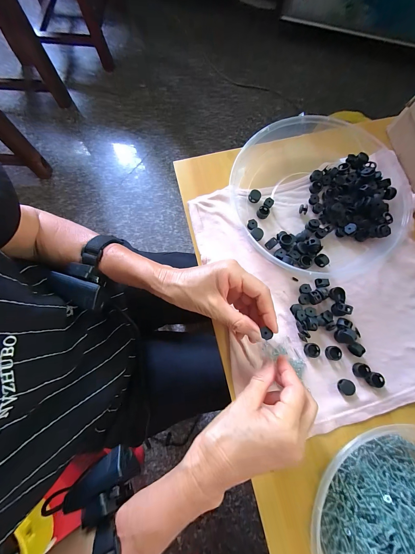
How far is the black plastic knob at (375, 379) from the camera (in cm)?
27.9
